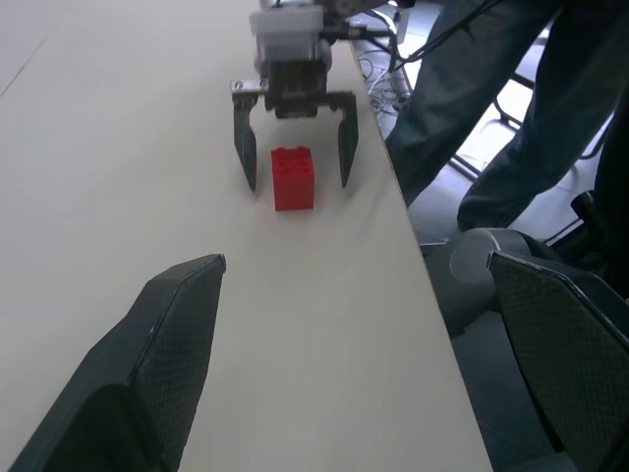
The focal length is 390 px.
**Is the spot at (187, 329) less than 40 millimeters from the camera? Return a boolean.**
false

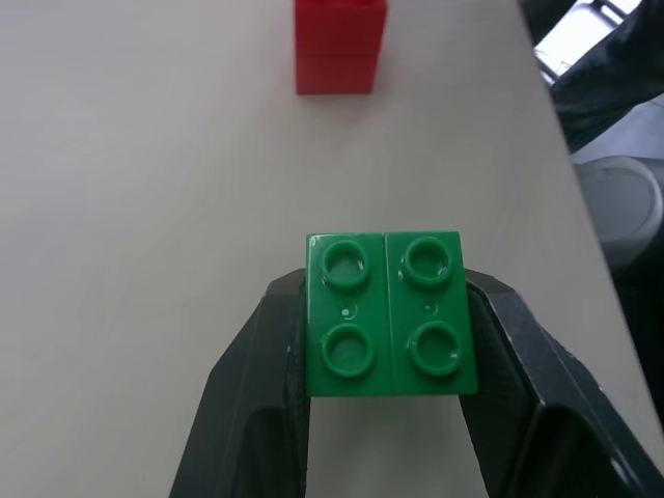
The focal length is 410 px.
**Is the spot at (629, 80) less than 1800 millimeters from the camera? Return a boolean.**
true

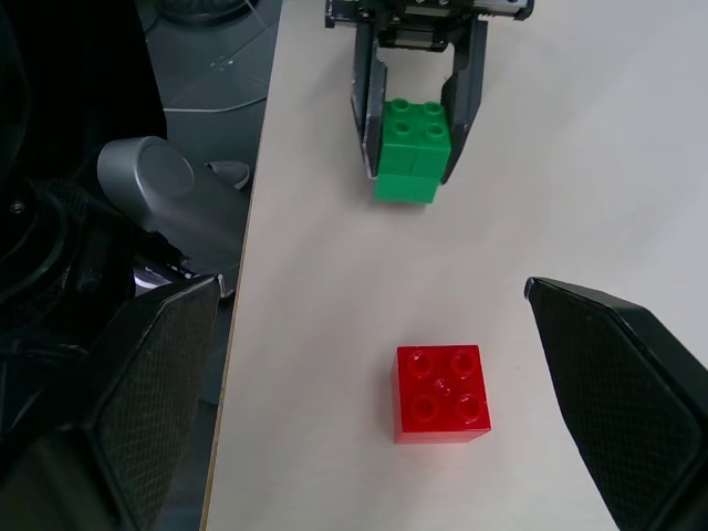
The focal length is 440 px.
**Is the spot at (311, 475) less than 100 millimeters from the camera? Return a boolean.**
false

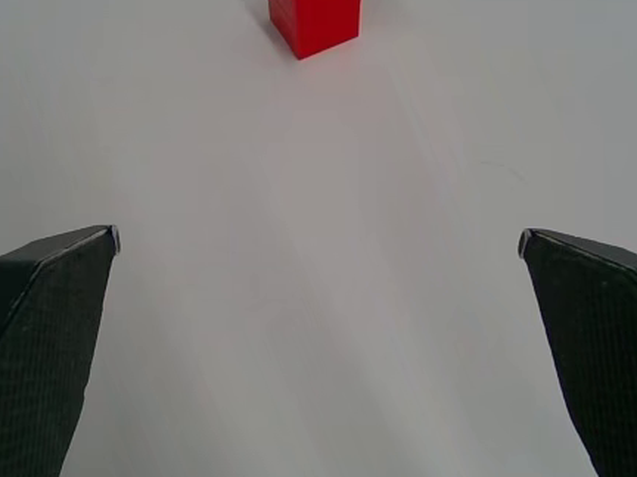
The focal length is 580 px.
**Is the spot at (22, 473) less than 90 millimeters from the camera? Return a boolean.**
true

